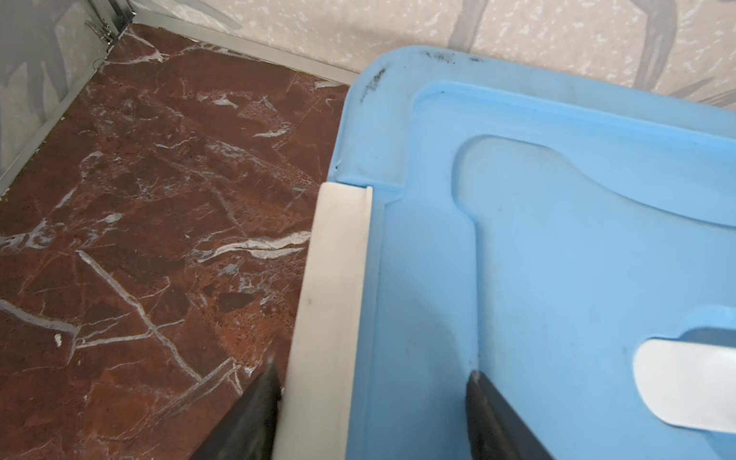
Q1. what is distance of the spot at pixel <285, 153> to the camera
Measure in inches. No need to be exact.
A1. Approx. 12 in.

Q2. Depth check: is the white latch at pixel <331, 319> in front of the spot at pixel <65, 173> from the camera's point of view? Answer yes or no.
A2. Yes.

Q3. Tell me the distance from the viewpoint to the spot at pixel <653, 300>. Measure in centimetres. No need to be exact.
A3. Approx. 12 cm.

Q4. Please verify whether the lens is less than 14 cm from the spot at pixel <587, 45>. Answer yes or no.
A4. No.

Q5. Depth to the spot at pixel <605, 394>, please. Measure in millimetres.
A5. Approx. 106 mm.

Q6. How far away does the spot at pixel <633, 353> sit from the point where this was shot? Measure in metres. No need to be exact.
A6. Approx. 0.11 m.

